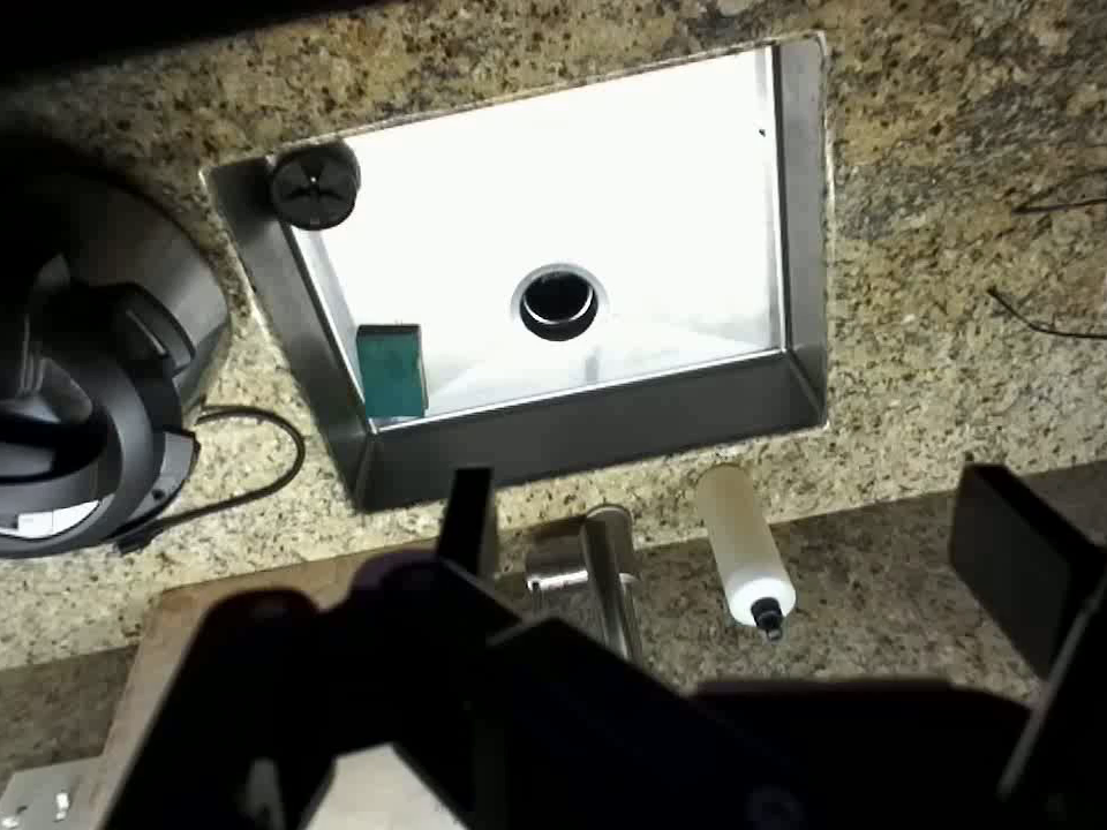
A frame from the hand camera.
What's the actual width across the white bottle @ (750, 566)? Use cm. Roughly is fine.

Best guess: 6 centimeters.

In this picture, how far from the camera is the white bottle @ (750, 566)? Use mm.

825 millimeters or so.

